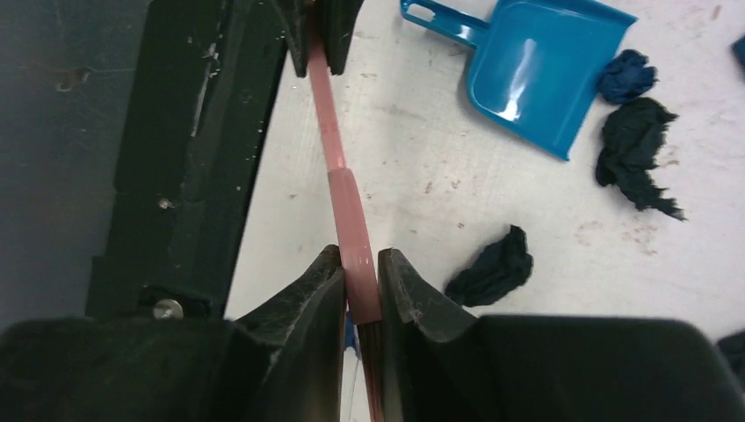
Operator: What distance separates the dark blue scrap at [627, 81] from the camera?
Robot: 30.6 cm
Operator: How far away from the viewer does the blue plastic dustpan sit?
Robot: 32.6 cm
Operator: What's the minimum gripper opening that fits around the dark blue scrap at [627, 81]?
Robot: 4.3 cm
